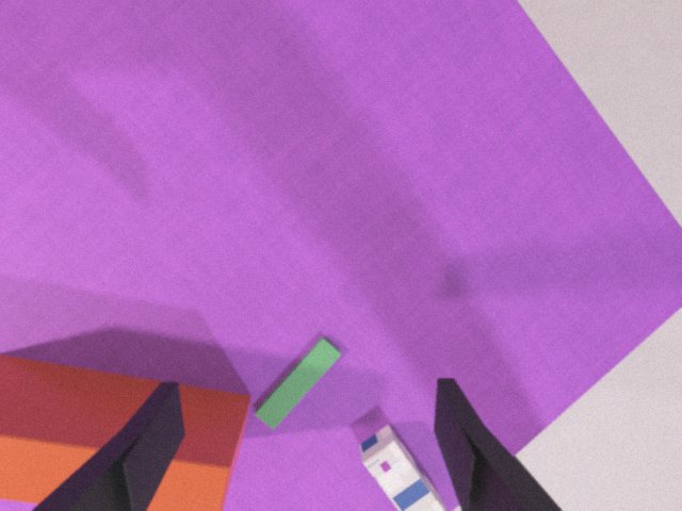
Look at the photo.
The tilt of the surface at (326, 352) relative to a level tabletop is 1°.
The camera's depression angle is 82°.
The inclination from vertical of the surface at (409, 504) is 90°.
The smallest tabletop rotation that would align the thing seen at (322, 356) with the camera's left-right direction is 48°.
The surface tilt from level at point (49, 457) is 0°.
